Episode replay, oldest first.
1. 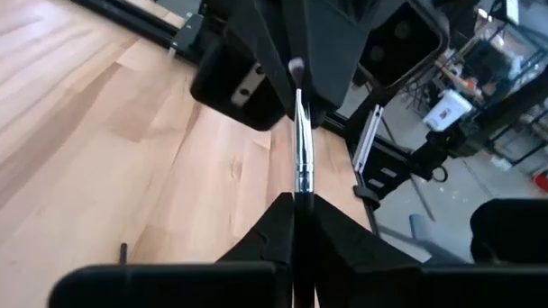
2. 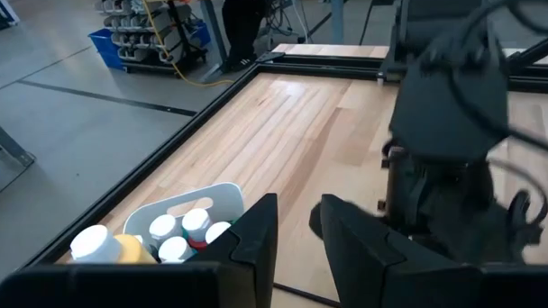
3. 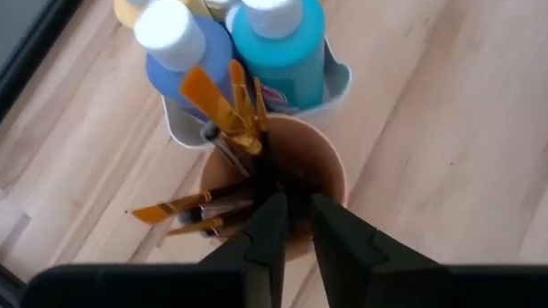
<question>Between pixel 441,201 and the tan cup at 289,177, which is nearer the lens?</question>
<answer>the tan cup at 289,177</answer>
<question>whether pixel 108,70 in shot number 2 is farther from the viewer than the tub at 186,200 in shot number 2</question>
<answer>yes</answer>
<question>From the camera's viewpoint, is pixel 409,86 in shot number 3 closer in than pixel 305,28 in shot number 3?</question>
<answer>no</answer>
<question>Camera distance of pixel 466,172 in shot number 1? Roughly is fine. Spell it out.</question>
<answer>three hundred sixty-three centimetres</answer>
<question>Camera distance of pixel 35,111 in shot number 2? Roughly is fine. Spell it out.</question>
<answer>three hundred centimetres</answer>
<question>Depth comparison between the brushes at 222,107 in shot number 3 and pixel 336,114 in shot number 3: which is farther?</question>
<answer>pixel 336,114 in shot number 3</answer>
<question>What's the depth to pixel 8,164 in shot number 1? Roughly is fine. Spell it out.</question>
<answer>twenty-seven centimetres</answer>
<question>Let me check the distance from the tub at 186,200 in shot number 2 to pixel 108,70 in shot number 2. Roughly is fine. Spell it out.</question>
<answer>three hundred eighty-eight centimetres</answer>
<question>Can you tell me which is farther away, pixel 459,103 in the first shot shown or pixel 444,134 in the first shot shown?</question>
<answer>pixel 459,103 in the first shot shown</answer>
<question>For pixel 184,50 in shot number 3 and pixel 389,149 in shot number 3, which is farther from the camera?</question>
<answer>pixel 389,149 in shot number 3</answer>
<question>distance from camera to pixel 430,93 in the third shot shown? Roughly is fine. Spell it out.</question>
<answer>twenty-seven centimetres</answer>
